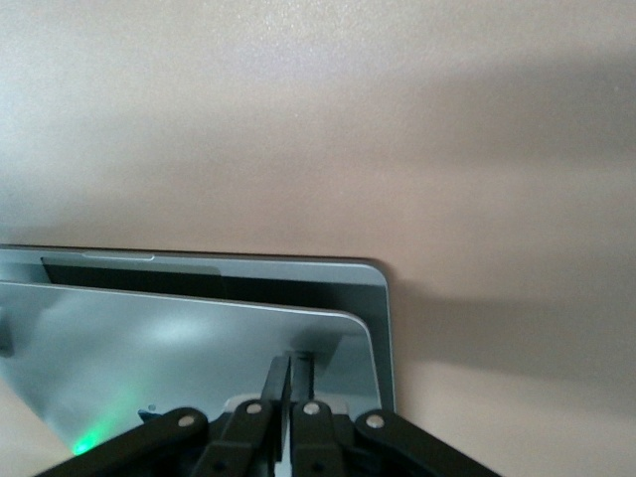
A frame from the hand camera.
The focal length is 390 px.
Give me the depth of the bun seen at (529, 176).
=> I'd need a view that shows the bun, and this one doesn't.
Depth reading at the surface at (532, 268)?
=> I'd estimate 0.15 m.
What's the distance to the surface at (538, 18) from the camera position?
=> It's 0.12 m away.
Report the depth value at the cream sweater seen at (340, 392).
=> There isn't a cream sweater in this view.
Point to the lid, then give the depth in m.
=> (170, 338), 0.21 m
